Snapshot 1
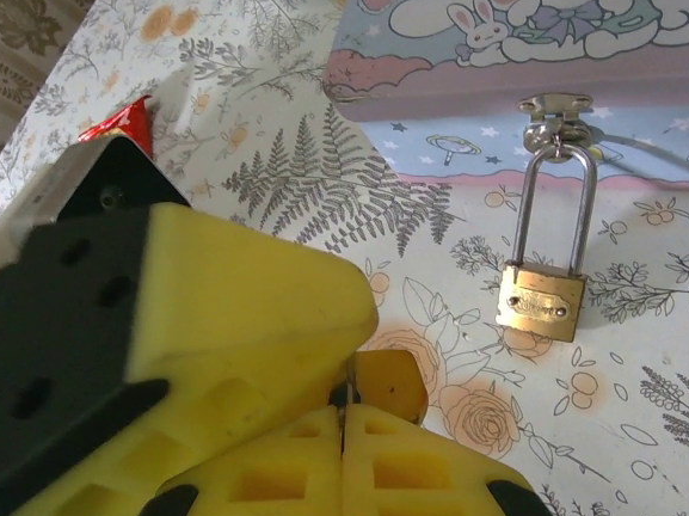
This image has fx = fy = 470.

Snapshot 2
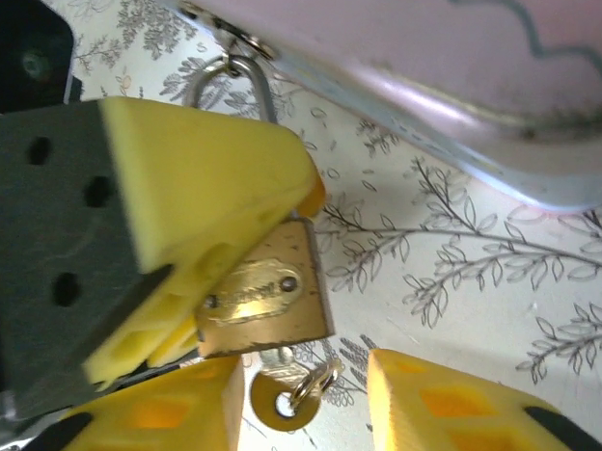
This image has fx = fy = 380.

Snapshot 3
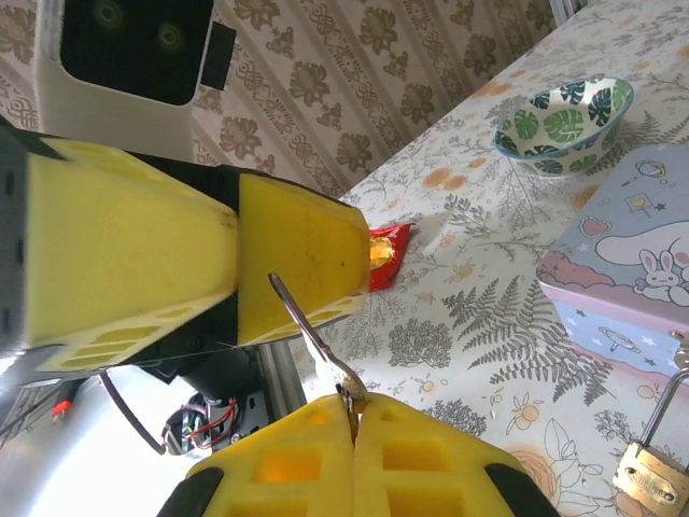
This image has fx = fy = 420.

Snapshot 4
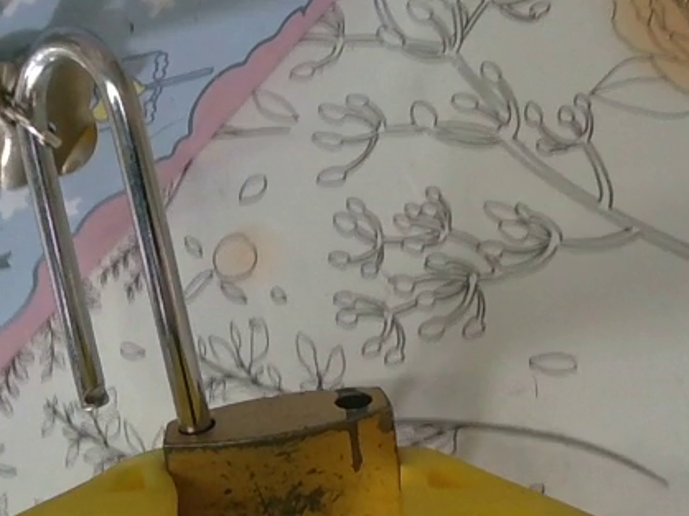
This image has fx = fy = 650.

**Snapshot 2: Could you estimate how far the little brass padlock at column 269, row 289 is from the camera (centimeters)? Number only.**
8

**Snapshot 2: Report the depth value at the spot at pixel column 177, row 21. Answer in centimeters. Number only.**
19

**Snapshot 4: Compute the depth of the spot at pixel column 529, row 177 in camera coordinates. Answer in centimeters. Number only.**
11

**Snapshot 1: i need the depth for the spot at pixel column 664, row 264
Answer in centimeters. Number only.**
18

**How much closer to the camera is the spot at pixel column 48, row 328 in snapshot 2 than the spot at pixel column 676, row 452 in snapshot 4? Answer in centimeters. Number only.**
4

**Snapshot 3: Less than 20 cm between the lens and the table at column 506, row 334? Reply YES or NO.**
NO

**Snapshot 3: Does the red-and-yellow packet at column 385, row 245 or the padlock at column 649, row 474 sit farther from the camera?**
red-and-yellow packet

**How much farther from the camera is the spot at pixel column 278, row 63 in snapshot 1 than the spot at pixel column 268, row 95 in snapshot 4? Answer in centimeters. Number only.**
19

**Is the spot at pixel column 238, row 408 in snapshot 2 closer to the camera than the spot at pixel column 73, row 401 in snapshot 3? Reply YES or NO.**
YES

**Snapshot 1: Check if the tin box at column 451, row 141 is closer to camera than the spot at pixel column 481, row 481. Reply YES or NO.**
NO

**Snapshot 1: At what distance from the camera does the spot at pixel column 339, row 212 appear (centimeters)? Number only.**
26

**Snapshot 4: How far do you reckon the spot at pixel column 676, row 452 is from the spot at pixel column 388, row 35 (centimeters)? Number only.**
9

